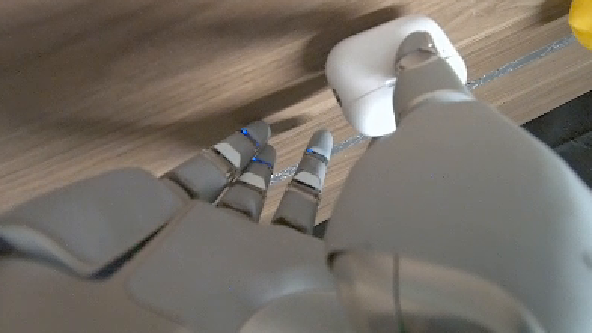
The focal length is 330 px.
Quick one: depth of pixel <20, 36>?
Answer: ~9.7 cm
How far back from the lens is pixel <23, 106>?
Answer: ~11.7 cm
Distance from pixel <262, 53> to pixel <473, 62>?
Answer: ~16.2 cm
